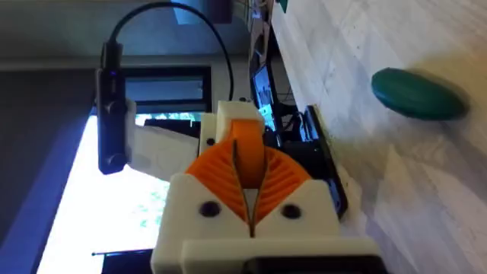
Input: Give the depth of the dark green vegetable relative to the camera.
A. 202 mm
B. 143 mm
Output: A
Input: Width across the dark green vegetable, please. Use millimetres.
Output: 30 mm
Input: Please tell me how long the dark green vegetable is.
A. 81 mm
B. 18 mm
C. 8 mm
D. 38 mm
Output: A
